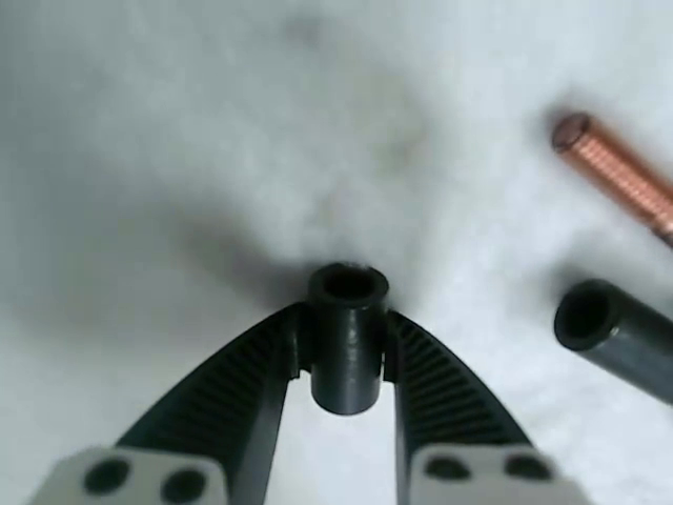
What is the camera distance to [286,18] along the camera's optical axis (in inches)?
3.66

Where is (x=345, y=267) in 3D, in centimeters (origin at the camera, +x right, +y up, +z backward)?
(0.0, -0.4, -12.8)

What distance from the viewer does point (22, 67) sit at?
0.098 meters

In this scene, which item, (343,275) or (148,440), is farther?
(343,275)

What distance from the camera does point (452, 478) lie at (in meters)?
0.074

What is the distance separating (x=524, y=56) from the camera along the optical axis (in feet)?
0.315

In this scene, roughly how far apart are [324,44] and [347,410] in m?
0.092

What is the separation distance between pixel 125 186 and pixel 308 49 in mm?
55

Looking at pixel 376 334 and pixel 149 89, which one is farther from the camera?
pixel 376 334

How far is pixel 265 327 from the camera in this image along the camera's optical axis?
116 millimetres

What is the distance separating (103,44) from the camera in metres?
0.095

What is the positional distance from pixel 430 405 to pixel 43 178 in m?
0.102

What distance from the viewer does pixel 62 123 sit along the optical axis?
105 mm

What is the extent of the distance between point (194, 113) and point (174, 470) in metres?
0.071

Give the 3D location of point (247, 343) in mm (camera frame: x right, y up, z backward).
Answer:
(-23, -21, -111)

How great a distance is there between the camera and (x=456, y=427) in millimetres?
87

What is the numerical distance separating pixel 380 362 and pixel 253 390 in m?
0.042

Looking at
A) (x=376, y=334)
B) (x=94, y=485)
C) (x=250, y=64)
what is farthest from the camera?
(x=376, y=334)

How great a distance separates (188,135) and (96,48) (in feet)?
0.078

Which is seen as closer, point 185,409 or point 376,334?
point 185,409

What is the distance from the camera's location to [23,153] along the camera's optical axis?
0.109 m

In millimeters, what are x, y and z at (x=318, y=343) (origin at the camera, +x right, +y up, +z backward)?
(-7, -23, -123)

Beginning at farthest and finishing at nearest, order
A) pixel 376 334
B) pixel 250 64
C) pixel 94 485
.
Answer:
pixel 376 334 > pixel 250 64 > pixel 94 485
